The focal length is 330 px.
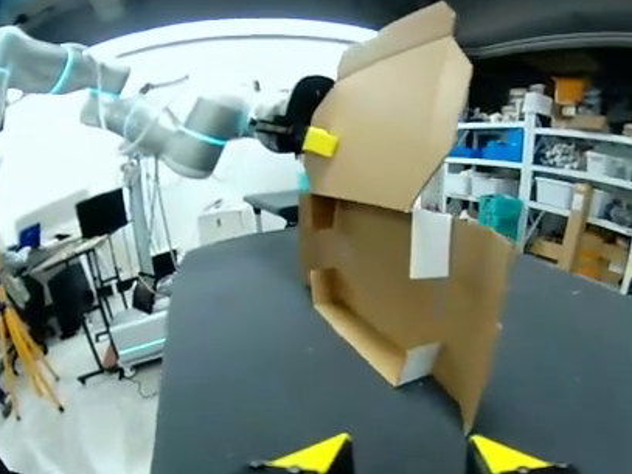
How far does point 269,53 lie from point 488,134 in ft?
8.375

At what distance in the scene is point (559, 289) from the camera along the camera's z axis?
0.413 m

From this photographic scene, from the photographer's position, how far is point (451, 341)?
21.9 centimetres

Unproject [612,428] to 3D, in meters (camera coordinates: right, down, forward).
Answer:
(0.221, 0.137, 0.137)

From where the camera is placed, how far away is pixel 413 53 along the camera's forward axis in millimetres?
240

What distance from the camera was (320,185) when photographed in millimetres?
357

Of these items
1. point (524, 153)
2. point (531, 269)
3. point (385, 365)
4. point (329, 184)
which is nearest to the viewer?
point (385, 365)

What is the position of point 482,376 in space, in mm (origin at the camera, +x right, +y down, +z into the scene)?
(104, 87, 173)

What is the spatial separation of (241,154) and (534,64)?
3389 mm

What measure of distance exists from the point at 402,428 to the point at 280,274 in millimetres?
384

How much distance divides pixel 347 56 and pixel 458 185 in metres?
3.432

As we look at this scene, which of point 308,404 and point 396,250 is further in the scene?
point 396,250

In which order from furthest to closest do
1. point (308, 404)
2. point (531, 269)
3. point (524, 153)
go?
point (524, 153)
point (531, 269)
point (308, 404)

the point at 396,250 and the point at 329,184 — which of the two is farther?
the point at 329,184

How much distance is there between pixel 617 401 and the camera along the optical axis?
0.161m

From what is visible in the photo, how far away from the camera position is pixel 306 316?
0.387 m

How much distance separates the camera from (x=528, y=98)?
91.49 inches

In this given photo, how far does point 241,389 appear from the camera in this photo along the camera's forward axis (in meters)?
0.258

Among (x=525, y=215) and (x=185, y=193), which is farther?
(x=185, y=193)

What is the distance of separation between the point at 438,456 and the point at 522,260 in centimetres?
55.0

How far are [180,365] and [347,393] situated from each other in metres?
0.181

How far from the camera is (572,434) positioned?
147 mm

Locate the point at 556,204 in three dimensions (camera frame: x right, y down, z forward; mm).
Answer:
(1991, -393, 2233)
